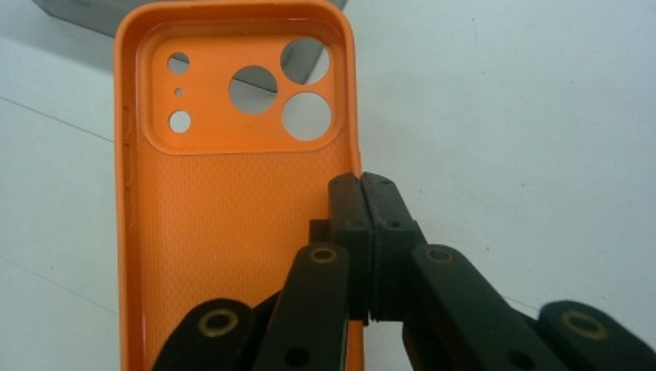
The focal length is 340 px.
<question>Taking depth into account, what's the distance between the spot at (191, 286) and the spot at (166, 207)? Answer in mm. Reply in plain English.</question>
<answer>About 23 mm.</answer>
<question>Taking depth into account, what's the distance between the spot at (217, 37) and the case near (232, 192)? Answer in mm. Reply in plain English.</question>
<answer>About 44 mm.</answer>
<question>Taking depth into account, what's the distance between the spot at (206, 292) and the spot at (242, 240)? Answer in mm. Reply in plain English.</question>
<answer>About 18 mm.</answer>
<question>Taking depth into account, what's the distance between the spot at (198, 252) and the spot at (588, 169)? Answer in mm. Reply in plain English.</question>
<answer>About 225 mm.</answer>
